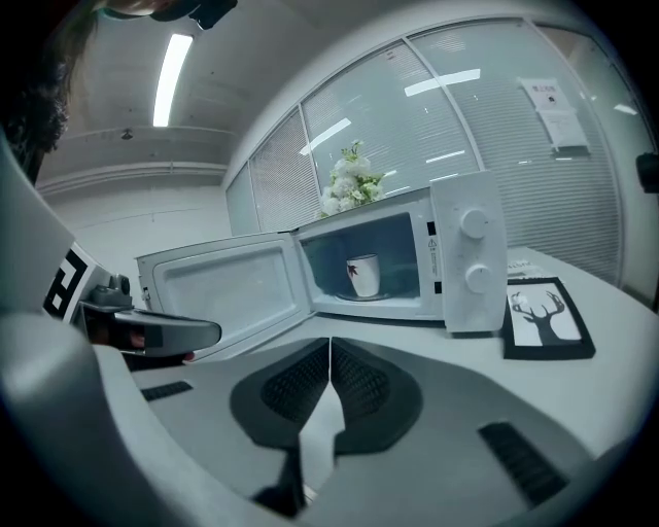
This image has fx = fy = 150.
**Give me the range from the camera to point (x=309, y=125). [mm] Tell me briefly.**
Looking through the camera, point (x=309, y=125) is about 1104 mm away.

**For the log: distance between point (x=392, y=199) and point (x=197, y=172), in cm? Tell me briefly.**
Point (x=197, y=172) lies at a distance from point (x=392, y=199) of about 333.4 cm.

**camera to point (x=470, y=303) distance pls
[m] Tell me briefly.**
Relative to the camera, point (x=470, y=303) sits at a depth of 0.185 m.

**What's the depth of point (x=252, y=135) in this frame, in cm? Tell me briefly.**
Relative to the camera, point (x=252, y=135) sits at a depth of 163.1 cm.

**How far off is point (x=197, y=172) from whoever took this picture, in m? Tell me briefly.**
Point (x=197, y=172) is at a depth of 2.008 m.

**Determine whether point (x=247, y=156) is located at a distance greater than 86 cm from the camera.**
yep

